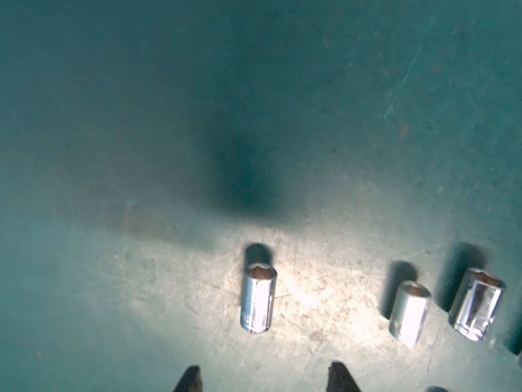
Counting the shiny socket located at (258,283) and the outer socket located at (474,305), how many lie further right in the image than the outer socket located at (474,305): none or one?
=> None.
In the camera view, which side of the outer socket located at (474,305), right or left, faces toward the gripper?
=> Left.
